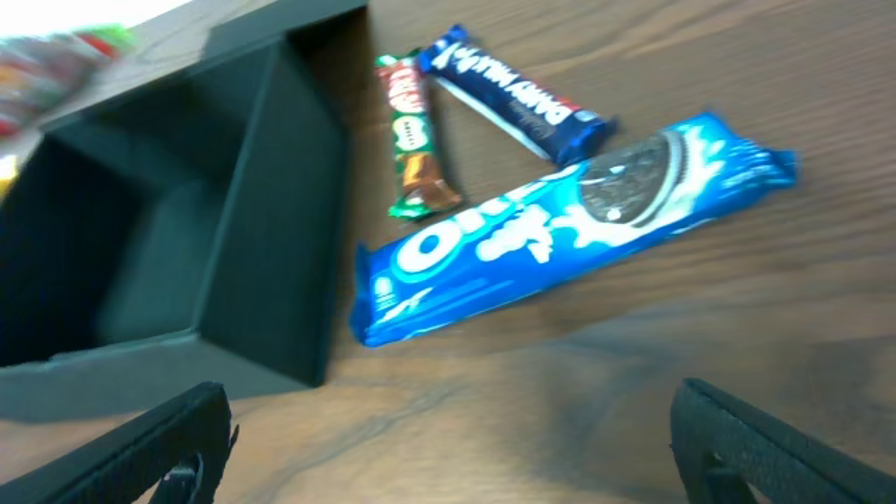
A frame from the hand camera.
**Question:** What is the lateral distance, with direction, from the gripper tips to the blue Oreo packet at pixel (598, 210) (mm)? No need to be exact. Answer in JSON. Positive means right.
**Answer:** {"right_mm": 61}

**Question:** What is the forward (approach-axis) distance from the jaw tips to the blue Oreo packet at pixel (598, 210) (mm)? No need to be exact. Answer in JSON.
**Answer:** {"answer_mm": 98}

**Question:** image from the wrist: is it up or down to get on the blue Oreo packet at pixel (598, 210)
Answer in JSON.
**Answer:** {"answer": "up"}

